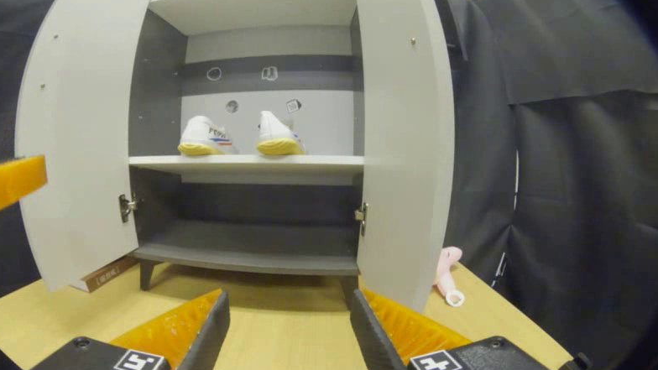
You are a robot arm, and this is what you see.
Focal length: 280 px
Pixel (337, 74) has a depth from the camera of 27.3 inches.
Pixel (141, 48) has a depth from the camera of 16.6 inches.
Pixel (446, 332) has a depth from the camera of 3.6 inches.
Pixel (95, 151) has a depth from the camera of 12.9 inches.
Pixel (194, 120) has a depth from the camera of 16.8 inches.
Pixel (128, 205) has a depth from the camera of 16.7 inches.
